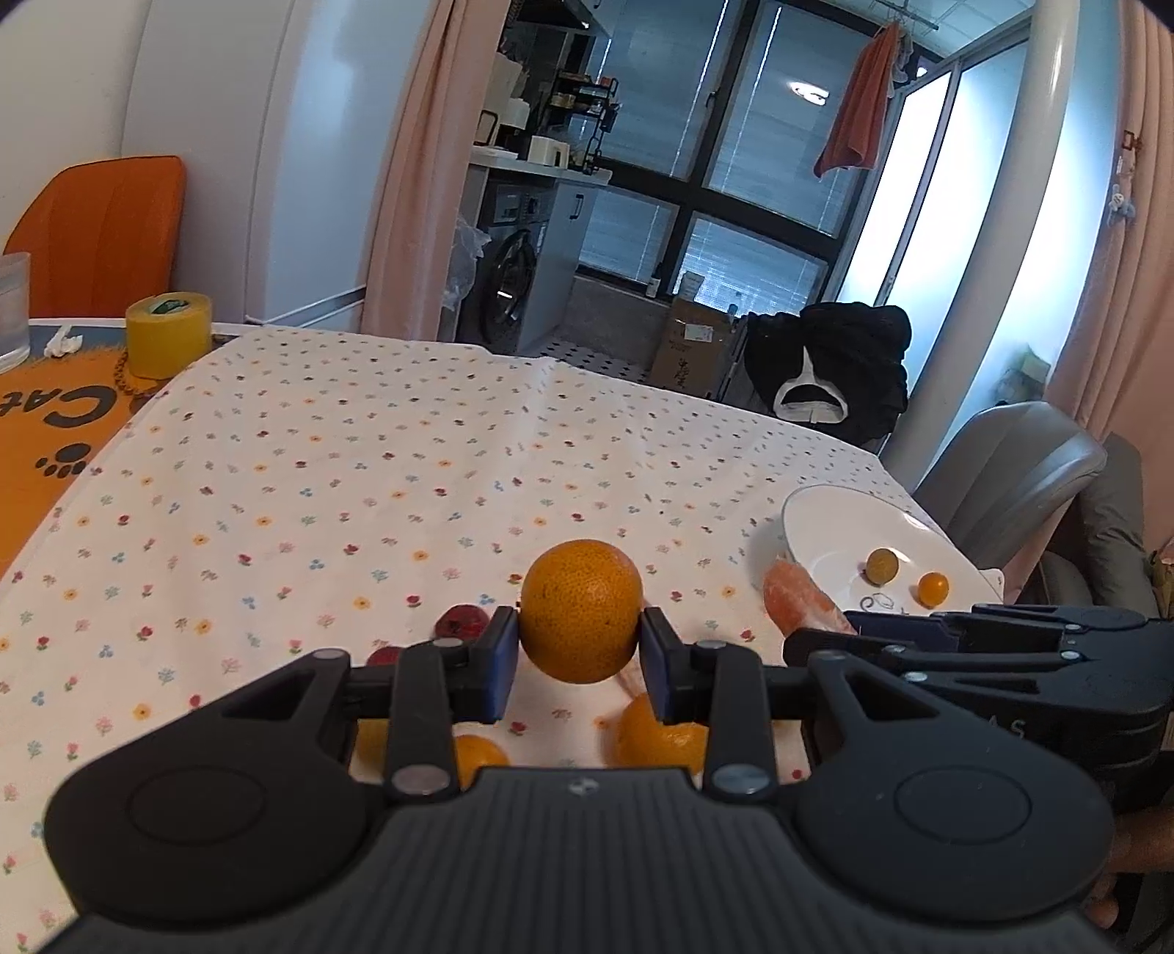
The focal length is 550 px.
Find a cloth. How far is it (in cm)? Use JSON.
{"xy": [853, 140], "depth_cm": 154.2}
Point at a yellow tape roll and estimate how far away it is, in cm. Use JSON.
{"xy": [169, 329], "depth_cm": 32.0}
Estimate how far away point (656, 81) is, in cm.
221.4
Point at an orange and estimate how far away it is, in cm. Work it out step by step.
Location: (580, 601)
Edges: (568, 681), (590, 539)
Size in pixels = sqrt((590 - 568)^2 + (681 - 539)^2) = 144 px
Actual size ≈ 4.1 cm
Depth = focal length * actual size / size in pixels = 550 * 4.1 / 144 = 15.7 cm
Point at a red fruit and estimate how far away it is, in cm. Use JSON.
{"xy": [467, 621], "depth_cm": 21.8}
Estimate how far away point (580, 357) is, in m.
2.693
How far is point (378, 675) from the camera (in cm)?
9.2
